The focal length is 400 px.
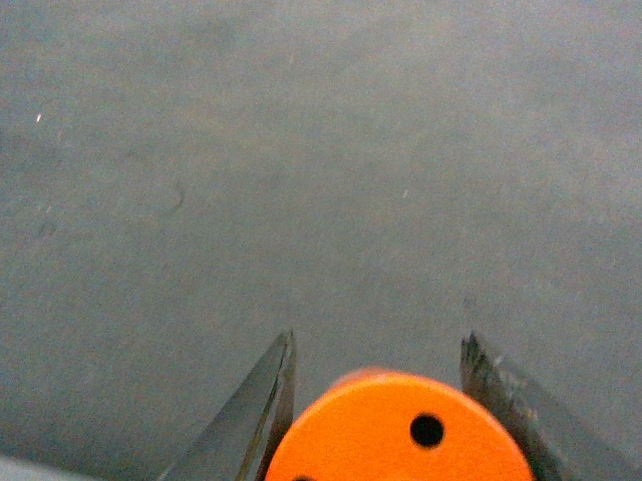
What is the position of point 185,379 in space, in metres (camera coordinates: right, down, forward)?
(-0.087, 0.080, 0.246)

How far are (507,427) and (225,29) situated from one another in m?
0.623

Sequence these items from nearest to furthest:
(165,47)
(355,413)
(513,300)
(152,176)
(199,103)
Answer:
(355,413), (513,300), (152,176), (199,103), (165,47)

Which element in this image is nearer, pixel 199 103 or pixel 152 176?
pixel 152 176

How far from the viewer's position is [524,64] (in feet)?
1.784

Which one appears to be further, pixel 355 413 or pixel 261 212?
pixel 261 212

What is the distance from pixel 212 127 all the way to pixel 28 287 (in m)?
0.220

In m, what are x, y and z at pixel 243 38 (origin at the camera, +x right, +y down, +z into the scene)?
(-0.115, -0.289, 0.549)

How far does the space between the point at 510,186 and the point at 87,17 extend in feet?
1.998

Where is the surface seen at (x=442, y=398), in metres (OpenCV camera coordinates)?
(0.019, 0.025, 0.066)

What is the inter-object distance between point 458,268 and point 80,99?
427mm

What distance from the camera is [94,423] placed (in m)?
0.230

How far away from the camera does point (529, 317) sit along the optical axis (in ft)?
0.928

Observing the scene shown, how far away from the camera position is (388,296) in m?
0.289

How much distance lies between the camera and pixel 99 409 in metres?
0.234

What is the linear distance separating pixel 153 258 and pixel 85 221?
0.073m

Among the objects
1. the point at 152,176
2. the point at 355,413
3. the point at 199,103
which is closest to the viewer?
the point at 355,413

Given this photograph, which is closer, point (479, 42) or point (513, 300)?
point (513, 300)

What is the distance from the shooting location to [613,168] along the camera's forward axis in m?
0.400

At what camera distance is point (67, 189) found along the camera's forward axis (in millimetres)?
344

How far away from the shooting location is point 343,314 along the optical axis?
278 millimetres

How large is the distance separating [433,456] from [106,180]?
37.1cm

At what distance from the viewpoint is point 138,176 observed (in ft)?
1.177
